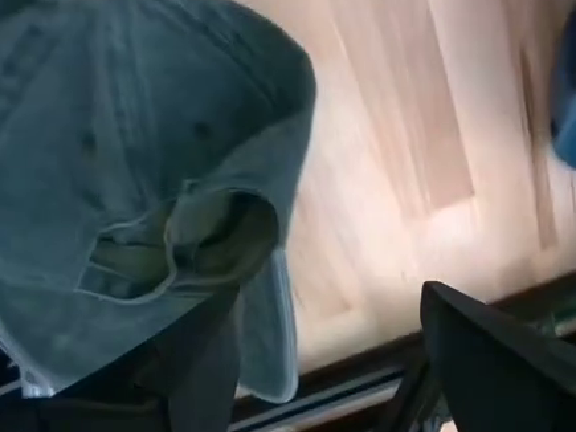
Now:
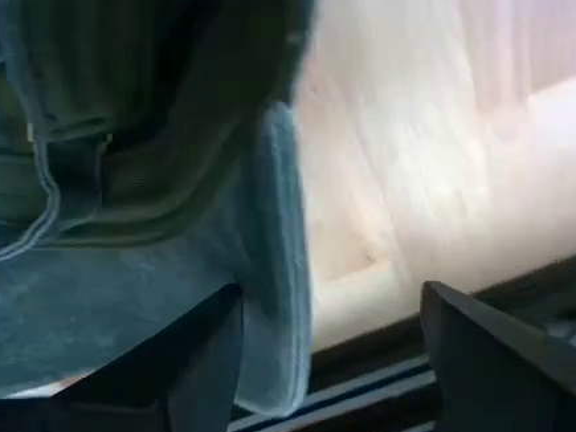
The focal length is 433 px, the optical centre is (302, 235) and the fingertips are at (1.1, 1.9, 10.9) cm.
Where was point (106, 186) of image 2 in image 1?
[197, 266]
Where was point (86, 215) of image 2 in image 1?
[187, 280]
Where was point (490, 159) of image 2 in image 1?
[417, 248]
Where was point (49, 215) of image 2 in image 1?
[170, 278]
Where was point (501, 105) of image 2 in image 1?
[417, 217]
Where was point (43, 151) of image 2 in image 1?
[170, 246]
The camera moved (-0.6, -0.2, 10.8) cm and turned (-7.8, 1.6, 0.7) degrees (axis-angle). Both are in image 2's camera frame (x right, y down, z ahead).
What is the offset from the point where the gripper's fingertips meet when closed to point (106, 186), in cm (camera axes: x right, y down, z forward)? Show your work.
In image 1: (197, 266)
Lens distortion: small
Without the rotation = (197, 266) rotated by (7.8, -1.6, -0.7) degrees = (184, 208)
Parallax in x = 184 - 106 = 78 px
Pixels from centre = 184 - 302 = -118 px
Depth = (focal length · move right - pixels from centre · move ahead) / parallax = (433 · (-0.6) - (-118) · 10.8) / 78 = (-259.8 - (-1274.4)) / 78 = 1014.6 / 78 = 13.0 cm
Right of the camera = (x - centre x) · depth / focal length = (106 - 302) · 13.0 / 433 = -5.9 cm
Down from the camera = (y - centre y) · depth / focal length = (186 - 235) · 13.0 / 433 = -1.5 cm
From the fingertips = (right, down, depth) - fingertips = (-5.9, -1.5, 13.0) - (1.1, 1.9, 10.9) = (-7.0, -3.4, 2.1) cm
Would the fingertips close on that exact spot? no
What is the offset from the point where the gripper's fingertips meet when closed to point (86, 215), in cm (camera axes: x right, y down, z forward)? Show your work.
In image 1: (187, 280)
Lens distortion: small
Without the rotation = (187, 280) rotated by (7.8, -1.6, -0.7) degrees = (175, 222)
Parallax in x = 175 - 86 = 89 px
Pixels from centre = 175 - 302 = -127 px
Depth = (focal length · move right - pixels from centre · move ahead) / parallax = (433 · (-0.6) - (-127) · 10.8) / 89 = (-259.8 - (-1371.6)) / 89 = 1111.8 / 89 = 12.5 cm
Right of the camera = (x - centre x) · depth / focal length = (86 - 302) · 12.5 / 433 = -6.2 cm
Down from the camera = (y - centre y) · depth / focal length = (215 - 235) · 12.5 / 433 = -0.6 cm
From the fingertips = (right, down, depth) - fingertips = (-6.2, -0.6, 12.5) - (1.1, 1.9, 10.9) = (-7.3, -2.5, 1.6) cm
Would the fingertips close on that exact spot? no
